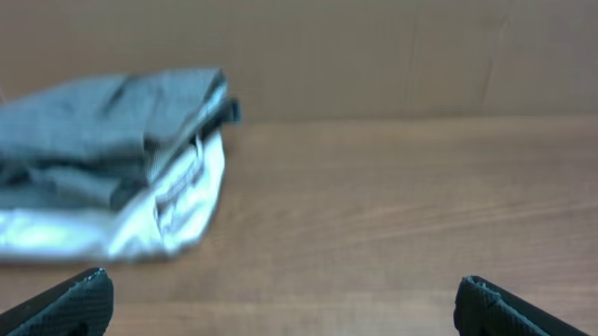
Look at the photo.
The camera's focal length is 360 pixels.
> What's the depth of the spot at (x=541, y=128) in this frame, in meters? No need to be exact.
0.61 meters.
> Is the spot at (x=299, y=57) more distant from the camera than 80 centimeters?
No.
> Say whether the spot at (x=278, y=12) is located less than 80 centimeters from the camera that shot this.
Yes.
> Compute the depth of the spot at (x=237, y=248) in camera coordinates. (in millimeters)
357 millimeters.
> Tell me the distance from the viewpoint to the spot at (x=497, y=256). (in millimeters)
353 millimeters.
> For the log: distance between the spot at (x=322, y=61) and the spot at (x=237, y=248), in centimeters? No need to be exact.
35 centimeters.
